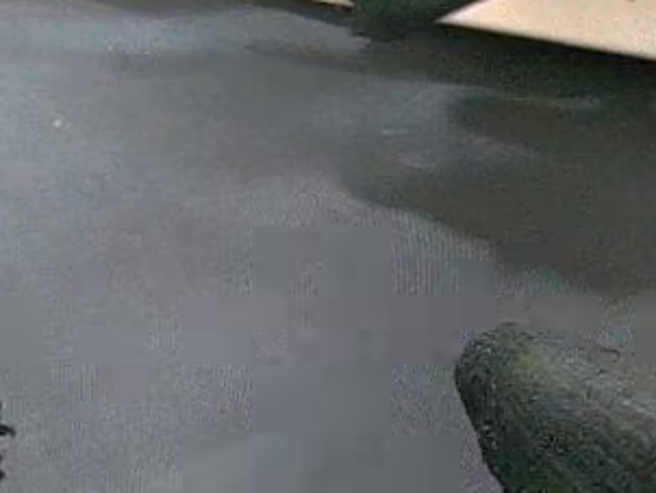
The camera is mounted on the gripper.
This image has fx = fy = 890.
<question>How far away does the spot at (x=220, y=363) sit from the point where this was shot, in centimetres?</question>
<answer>It's 16.7 centimetres away.</answer>
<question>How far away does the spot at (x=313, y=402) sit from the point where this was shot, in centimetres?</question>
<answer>It's 16.2 centimetres away.</answer>
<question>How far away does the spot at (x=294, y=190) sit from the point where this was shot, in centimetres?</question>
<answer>It's 20.0 centimetres away.</answer>
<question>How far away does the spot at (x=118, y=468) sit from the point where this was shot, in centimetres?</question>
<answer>It's 15.0 centimetres away.</answer>
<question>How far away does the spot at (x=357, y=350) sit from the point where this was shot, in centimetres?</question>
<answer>It's 17.1 centimetres away.</answer>
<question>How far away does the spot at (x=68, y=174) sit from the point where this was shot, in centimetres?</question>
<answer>It's 19.9 centimetres away.</answer>
